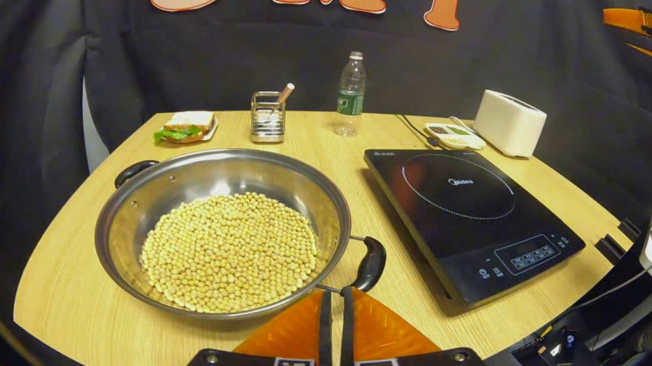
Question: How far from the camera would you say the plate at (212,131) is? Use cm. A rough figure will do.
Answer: 58 cm

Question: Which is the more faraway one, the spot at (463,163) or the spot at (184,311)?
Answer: The spot at (463,163)

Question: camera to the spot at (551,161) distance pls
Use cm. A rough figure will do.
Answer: 98 cm

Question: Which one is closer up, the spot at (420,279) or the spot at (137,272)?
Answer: The spot at (137,272)

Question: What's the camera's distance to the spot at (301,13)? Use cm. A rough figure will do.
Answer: 64 cm

